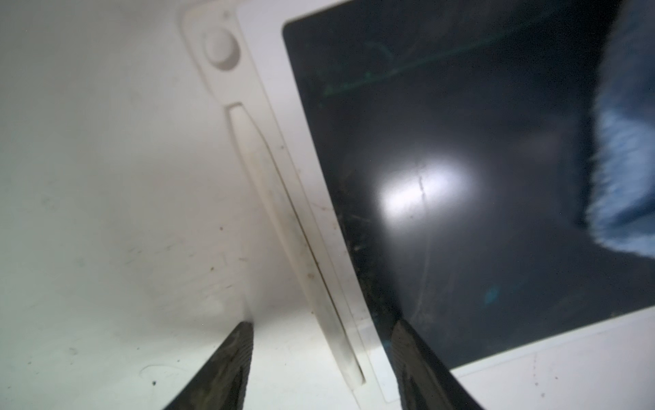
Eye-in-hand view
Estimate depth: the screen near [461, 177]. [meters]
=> I'd say 0.07 m.
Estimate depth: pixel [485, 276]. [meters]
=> I'd say 0.09 m.
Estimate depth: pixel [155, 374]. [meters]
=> I'd say 0.10 m.
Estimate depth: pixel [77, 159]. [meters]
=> I'd say 0.07 m.
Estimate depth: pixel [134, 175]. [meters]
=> I'd say 0.07 m.
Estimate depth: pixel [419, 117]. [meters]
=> I'd say 0.07 m.
